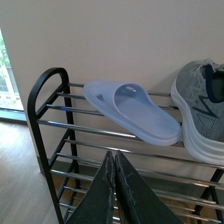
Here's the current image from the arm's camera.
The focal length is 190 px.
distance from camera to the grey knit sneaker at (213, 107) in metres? Approx. 0.270 metres.
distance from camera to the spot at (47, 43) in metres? Approx. 0.494 metres.
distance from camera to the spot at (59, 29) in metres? Approx. 0.467 metres.
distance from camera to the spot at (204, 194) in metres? Approx. 0.658 metres.
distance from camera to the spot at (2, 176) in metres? Approx. 0.888 metres.
